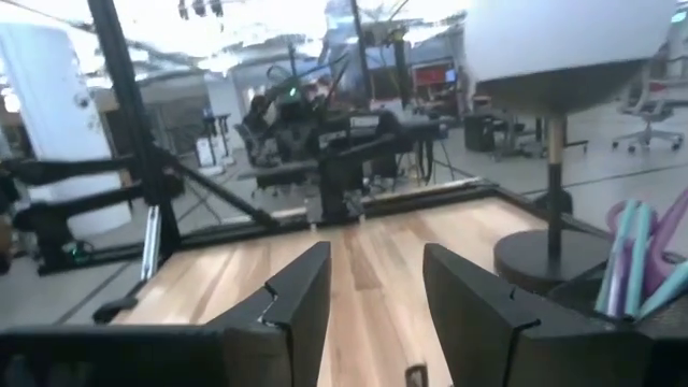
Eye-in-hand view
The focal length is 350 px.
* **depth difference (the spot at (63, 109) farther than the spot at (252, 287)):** 252.7 cm.
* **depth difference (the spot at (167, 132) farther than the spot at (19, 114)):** 73.5 cm.
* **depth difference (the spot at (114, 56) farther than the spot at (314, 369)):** 56.6 cm.
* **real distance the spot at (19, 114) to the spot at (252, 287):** 348.1 cm.
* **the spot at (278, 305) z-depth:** 6.6 cm.
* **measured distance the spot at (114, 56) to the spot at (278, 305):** 77.2 cm.
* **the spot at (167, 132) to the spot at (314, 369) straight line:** 398.1 cm.
